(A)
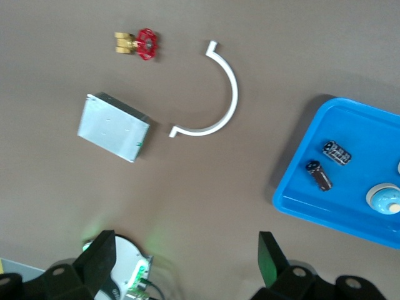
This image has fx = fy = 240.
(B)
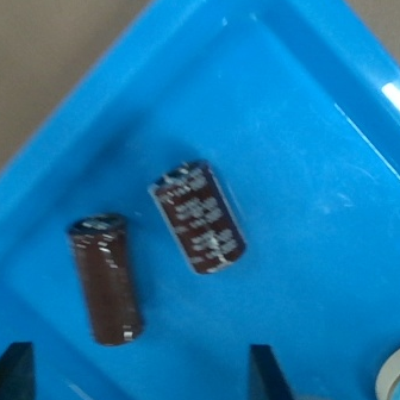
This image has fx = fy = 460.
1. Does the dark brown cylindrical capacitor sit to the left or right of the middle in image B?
left
